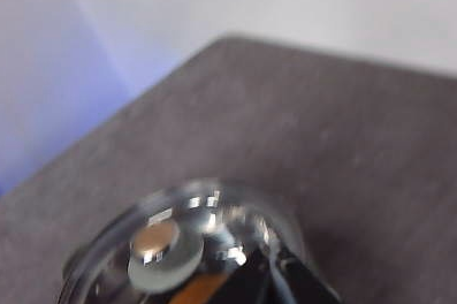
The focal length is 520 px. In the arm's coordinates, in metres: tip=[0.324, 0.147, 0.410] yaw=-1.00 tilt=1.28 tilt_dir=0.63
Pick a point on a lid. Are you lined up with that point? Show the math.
Lid: at (172, 263)
Spot straight below the gripper: below the picture
Error right in the picture ≈ -0.129 m
Error up in the picture ≈ 0.198 m
Picture right, in the arm's axes = (cos(yaw), sin(yaw)) = (cos(-1.00), sin(-1.00)) = (0.540, -0.841)
Picture up, in the arm's axes = (-sin(yaw), cos(yaw)) = (0.841, 0.540)
Move = error right × picture right + error up × picture up = -0.129 × (0.540, -0.841) + 0.198 × (0.841, 0.540) = (0.097, 0.215) m
Target = tip + move = (0.324, 0.147) + (0.097, 0.215) = (0.421, 0.362) m
Distance to move = √(0.097² + 0.215²) = 0.236 m
Lined up (within 0.02 m)? 0.236 ≥ 0.02, so no
